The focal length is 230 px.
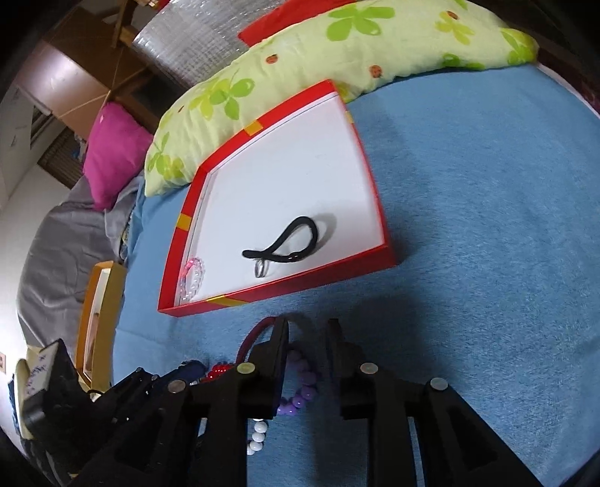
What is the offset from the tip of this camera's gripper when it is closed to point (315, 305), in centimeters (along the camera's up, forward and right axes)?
(0.7, 3.3, 0.7)

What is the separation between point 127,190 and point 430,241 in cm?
92.0

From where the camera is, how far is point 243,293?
0.173 meters

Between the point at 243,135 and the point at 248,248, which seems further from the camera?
the point at 243,135

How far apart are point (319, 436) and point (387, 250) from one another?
127mm

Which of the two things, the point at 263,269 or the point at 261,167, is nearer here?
the point at 263,269

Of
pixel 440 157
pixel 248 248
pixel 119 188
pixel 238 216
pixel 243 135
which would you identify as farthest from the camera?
pixel 119 188

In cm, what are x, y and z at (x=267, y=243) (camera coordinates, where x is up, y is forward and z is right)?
(1.9, 20.9, -3.3)

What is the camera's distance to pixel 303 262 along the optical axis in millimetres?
179

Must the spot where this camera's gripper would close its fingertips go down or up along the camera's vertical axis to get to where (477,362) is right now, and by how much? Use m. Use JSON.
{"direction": "down", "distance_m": 0.018}

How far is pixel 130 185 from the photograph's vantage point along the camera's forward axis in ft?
2.092

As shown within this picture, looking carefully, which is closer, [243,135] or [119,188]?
[243,135]

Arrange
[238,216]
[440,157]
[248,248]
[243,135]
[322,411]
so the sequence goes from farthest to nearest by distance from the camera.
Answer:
1. [243,135]
2. [238,216]
3. [248,248]
4. [440,157]
5. [322,411]

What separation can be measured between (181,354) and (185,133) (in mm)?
369

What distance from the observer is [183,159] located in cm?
35.7

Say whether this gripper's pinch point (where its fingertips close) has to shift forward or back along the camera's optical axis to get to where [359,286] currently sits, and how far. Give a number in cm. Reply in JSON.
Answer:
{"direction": "forward", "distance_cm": 2.1}

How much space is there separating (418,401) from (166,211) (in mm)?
577

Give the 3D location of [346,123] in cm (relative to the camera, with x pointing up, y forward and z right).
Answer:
(15.5, 21.7, 4.7)

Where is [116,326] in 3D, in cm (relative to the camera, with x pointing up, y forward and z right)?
(-16.2, 43.1, -48.4)

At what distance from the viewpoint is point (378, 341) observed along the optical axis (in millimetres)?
129

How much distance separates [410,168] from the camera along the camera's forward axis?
0.540ft

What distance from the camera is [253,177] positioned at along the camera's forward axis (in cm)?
27.3

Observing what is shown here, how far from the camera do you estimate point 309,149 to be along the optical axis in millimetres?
230

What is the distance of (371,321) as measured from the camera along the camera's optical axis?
0.137 meters

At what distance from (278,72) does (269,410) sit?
36.2 cm

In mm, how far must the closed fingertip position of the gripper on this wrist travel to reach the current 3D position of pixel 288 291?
48

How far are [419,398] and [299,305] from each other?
11.4 centimetres
